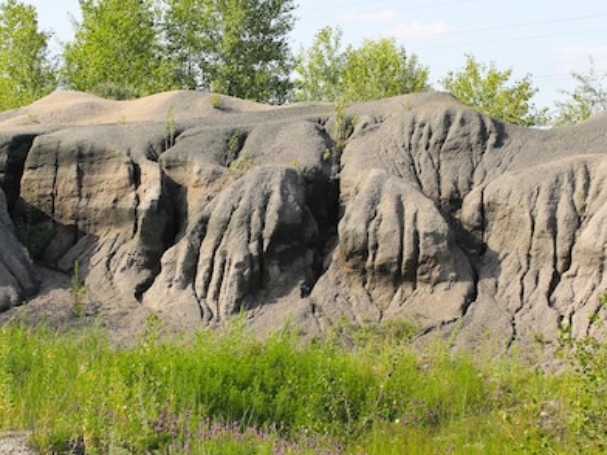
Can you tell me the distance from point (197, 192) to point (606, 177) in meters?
6.92

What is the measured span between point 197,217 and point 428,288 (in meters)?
4.15

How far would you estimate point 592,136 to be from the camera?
1885 centimetres

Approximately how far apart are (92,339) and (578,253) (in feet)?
25.6

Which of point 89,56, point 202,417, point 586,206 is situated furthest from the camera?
point 89,56

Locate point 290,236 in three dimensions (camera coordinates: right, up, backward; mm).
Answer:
(-217, -140, -17588)

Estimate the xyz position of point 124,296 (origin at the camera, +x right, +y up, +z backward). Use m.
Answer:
(-2.98, -1.15, -17.70)

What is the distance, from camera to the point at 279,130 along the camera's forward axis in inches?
777

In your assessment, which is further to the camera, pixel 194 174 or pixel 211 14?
pixel 211 14

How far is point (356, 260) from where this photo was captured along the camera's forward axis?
682 inches

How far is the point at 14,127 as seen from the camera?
21383mm

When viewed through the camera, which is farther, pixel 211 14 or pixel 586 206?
pixel 211 14

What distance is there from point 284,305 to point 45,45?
3268 centimetres

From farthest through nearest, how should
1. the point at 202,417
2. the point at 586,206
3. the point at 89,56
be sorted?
the point at 89,56 → the point at 586,206 → the point at 202,417

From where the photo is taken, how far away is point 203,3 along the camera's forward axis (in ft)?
152

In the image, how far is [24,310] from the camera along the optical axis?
16.0 metres

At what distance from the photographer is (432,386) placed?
39.2ft

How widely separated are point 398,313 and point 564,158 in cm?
400

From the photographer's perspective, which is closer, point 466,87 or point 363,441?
point 363,441

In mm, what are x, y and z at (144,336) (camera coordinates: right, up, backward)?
(-1931, -1329, -12955)

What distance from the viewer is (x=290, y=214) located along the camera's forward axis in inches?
689

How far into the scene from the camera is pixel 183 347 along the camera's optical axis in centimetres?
1249

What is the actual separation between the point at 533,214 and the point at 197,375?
27.2ft
